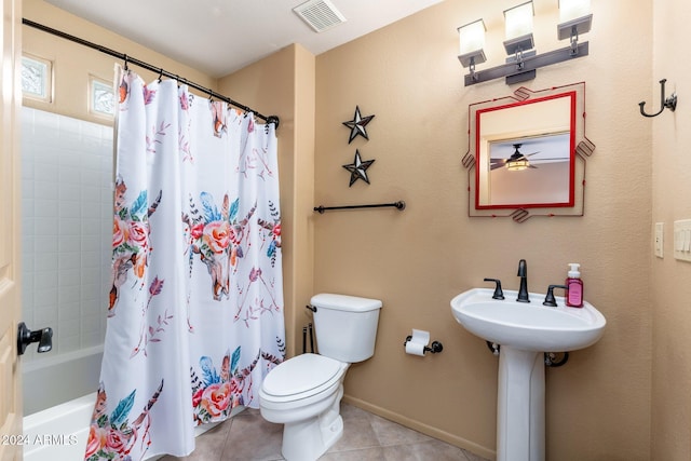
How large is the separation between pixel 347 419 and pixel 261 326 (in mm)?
789

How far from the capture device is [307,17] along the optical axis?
5.80 feet

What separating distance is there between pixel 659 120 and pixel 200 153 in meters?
2.08

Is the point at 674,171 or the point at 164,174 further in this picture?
the point at 164,174

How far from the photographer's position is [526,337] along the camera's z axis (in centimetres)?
104

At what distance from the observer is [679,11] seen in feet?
3.08

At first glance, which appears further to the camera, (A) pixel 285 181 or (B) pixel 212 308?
(A) pixel 285 181

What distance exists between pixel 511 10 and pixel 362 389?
225 centimetres

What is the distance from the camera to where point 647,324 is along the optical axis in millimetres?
1188

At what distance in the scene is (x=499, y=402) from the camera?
4.22 feet

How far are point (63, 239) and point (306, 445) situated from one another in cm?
190

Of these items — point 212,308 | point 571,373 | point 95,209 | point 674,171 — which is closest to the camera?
point 674,171

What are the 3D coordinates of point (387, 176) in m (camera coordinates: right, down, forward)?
(0.26, -0.34, 1.84)

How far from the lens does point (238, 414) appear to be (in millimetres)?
1897

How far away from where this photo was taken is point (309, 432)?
149 cm

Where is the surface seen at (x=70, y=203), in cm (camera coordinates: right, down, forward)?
(-174, -17, 186)

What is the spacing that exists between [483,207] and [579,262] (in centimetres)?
47

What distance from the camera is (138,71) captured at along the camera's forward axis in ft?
6.68

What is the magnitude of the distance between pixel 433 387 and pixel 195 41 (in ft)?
8.79

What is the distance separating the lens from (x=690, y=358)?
83 centimetres

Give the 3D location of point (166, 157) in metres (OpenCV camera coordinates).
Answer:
(-0.87, -0.36, 1.44)

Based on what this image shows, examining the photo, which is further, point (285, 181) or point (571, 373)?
point (285, 181)

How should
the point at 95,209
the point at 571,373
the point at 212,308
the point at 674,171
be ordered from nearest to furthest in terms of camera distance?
1. the point at 674,171
2. the point at 571,373
3. the point at 212,308
4. the point at 95,209
